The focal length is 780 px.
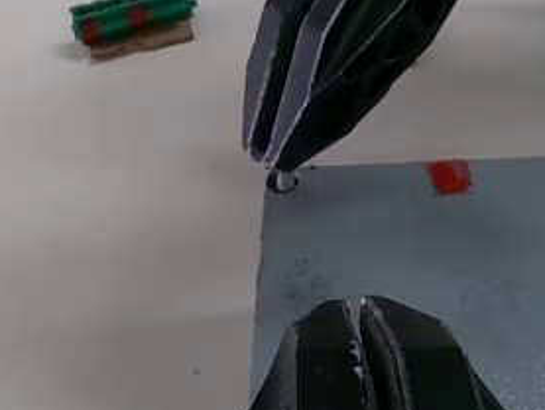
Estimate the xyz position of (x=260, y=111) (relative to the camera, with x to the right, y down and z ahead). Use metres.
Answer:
(-0.003, -0.020, 0.170)

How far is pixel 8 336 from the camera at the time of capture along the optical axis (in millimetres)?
236

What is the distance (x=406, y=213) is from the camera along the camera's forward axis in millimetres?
170

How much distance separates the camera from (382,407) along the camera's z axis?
2.87 inches

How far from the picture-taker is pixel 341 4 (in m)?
0.153

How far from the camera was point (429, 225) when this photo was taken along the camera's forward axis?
0.168m

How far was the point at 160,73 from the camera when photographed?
0.307 m

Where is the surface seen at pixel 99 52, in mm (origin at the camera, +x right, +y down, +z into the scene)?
(-69, -60, 315)

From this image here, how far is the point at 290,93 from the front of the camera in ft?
0.535

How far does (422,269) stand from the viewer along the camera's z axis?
16.1cm

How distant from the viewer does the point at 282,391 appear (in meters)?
0.073
